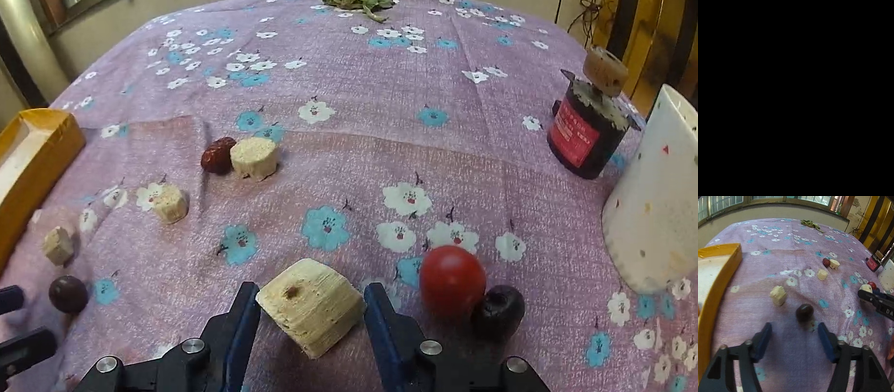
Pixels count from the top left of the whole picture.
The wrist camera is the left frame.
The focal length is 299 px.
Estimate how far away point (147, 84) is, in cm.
30.1
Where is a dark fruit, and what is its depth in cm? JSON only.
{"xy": [497, 311], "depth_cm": 9.9}
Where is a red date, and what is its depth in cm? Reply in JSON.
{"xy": [216, 152], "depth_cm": 17.5}
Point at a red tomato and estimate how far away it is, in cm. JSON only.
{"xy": [450, 280], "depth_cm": 10.6}
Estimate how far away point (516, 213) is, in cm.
14.2
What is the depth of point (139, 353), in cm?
12.2
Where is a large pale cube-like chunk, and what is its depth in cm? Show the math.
Pixel: (310, 304)
Opposite edges: (283, 331), (343, 275)
Size in the image = √((343 - 283)² + (331 - 275)²) = 82 px
Real size ≈ 2.9 cm
Depth = focal length · real size / size in the image = 299 · 2.9 / 82 = 10.6 cm
